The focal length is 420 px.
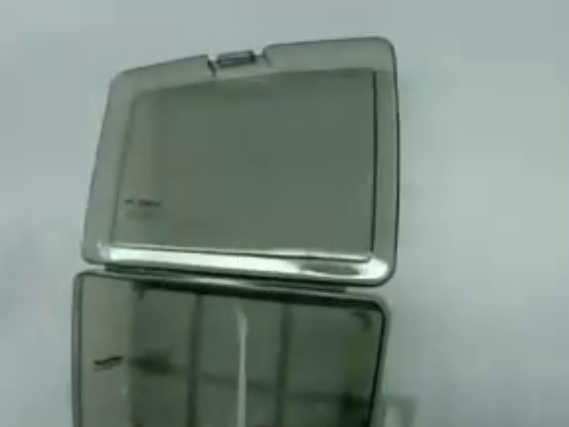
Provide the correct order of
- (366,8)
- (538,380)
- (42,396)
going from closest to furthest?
(538,380) < (366,8) < (42,396)

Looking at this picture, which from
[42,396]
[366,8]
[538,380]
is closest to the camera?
[538,380]

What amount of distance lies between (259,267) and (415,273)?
76 mm

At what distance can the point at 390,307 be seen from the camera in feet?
0.649

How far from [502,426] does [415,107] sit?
168mm

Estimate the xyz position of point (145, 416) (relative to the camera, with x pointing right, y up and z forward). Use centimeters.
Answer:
(-8.6, -12.6, 22.9)

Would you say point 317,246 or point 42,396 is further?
point 42,396

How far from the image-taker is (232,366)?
21.6cm

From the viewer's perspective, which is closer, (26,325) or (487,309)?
(487,309)

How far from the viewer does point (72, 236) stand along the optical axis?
0.264m

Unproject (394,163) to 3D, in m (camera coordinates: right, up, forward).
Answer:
(0.046, 0.022, 0.173)

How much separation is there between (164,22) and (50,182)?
5.69 inches

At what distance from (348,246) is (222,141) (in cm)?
8.4

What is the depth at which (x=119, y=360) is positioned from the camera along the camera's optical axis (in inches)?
9.05

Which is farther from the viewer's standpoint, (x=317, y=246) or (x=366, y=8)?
(x=366, y=8)

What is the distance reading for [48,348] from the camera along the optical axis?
26.1 cm

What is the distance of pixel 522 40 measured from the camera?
19.1 centimetres

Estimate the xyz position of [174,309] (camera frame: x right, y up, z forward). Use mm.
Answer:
(-63, -55, 231)

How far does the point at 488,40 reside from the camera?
0.197 metres

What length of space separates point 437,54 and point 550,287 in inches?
5.21

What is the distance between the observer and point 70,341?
0.255 metres

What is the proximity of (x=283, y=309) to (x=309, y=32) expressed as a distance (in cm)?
15.7

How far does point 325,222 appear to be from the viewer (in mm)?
185
